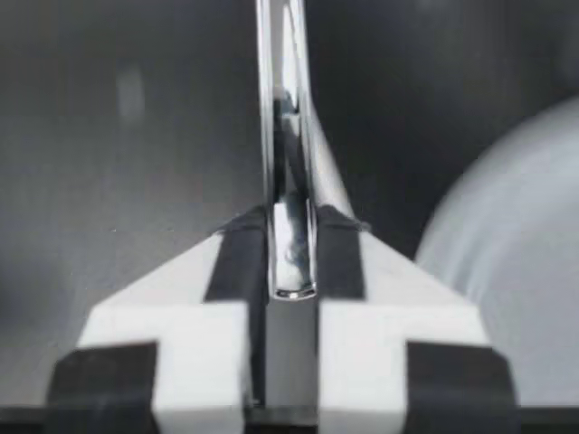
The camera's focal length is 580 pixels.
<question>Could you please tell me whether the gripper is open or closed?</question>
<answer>Nearly closed, gripping something</answer>
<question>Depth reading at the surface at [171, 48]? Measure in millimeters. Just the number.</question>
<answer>420</answer>
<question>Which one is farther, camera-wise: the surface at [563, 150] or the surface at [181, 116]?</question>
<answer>surface at [181, 116]</answer>
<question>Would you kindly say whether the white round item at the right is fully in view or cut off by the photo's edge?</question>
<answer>Cut off by the edge</answer>
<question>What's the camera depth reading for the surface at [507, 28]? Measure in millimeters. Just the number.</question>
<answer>341</answer>
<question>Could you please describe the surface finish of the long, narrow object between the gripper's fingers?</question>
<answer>It has a smooth, shiny, mirror-like metallic finish.</answer>
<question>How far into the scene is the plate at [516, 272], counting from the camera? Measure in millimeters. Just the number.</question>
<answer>294</answer>
